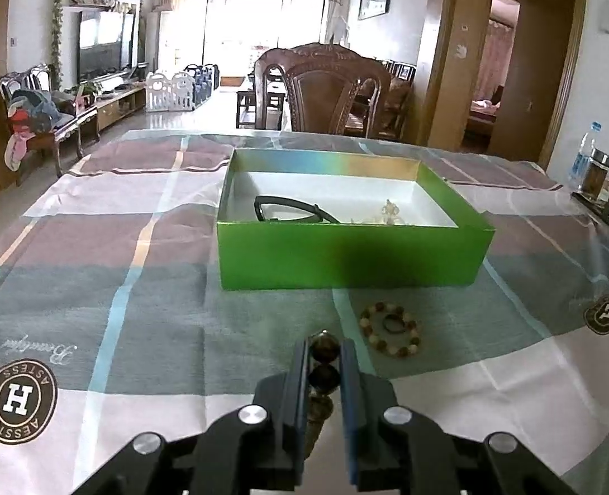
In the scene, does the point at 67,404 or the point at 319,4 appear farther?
the point at 319,4

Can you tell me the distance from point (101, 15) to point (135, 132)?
428.2 centimetres

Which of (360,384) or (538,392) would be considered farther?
(538,392)

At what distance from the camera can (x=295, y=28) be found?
497.8cm

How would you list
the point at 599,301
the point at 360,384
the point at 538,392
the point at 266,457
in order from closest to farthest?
the point at 266,457, the point at 360,384, the point at 538,392, the point at 599,301

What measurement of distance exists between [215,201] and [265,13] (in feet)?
19.149

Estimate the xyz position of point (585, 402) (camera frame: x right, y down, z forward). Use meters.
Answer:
(0.265, 0.145, 0.217)

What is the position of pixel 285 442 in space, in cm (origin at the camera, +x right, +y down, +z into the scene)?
(-0.5, 4.4, 6.9)

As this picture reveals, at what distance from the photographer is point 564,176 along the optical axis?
100.6cm

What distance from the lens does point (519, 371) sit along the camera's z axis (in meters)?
0.255

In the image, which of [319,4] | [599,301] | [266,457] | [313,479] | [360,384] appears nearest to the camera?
[266,457]

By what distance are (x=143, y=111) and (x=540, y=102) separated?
15.921 ft

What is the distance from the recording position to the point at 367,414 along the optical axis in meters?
0.076

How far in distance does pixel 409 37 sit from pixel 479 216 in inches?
119.39

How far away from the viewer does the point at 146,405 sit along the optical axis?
0.206m

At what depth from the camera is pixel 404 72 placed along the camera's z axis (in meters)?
2.587

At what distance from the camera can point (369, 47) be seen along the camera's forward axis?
12.416ft

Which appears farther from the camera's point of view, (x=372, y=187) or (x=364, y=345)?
(x=372, y=187)

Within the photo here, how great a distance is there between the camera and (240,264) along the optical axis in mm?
302

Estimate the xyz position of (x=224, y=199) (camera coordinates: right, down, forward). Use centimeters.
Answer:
(-8.1, -4.9, 34.3)

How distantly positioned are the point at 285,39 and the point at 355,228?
5.961 meters

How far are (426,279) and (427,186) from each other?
180mm

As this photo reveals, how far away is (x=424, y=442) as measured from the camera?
2.42 inches
